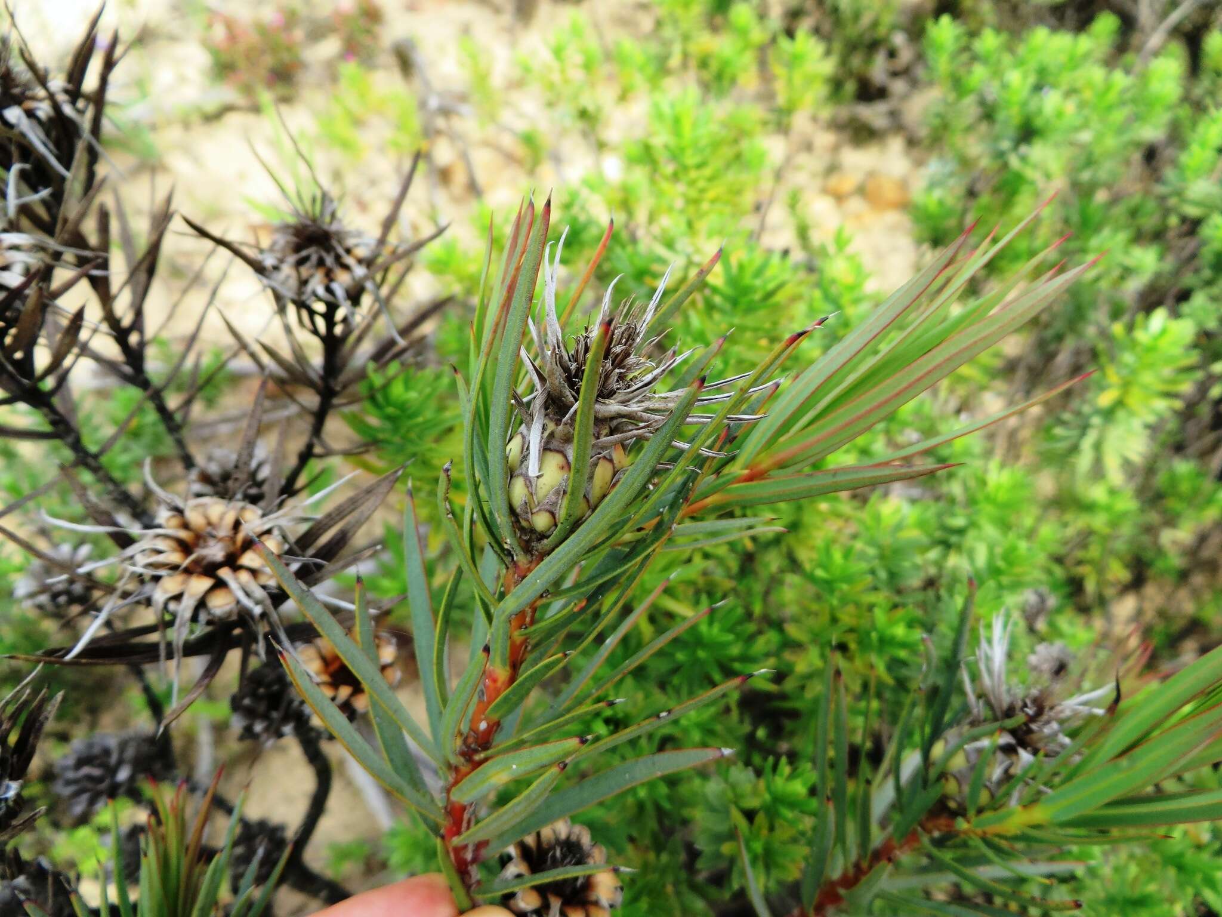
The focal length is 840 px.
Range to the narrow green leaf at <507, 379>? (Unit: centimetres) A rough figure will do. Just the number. 11
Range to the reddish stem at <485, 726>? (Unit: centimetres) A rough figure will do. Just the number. 14
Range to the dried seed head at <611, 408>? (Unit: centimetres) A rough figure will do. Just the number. 11
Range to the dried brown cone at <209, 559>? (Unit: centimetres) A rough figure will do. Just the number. 16
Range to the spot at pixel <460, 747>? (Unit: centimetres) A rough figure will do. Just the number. 14
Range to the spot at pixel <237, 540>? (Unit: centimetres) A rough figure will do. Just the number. 17
